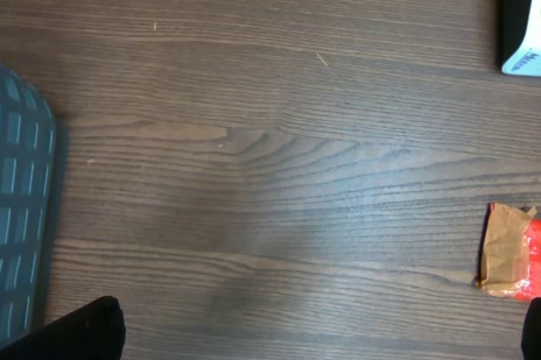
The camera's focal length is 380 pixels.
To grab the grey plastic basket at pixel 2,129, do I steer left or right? left
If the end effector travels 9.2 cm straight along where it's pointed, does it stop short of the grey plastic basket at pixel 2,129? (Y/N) Y
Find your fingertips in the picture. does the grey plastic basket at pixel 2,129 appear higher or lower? higher
